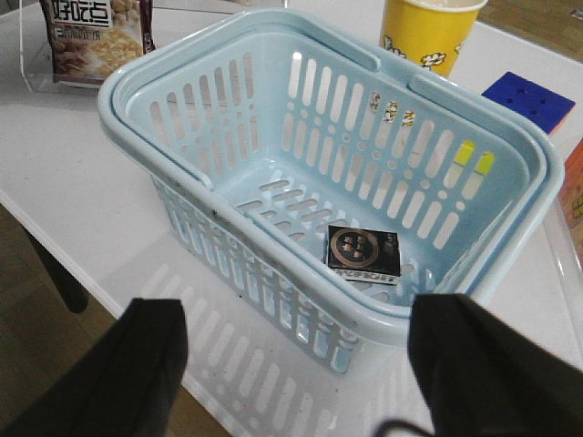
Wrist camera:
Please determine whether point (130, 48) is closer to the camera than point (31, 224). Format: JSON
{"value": false}
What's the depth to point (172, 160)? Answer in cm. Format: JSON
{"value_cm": 30.7}
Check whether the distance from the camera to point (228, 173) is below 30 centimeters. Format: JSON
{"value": false}
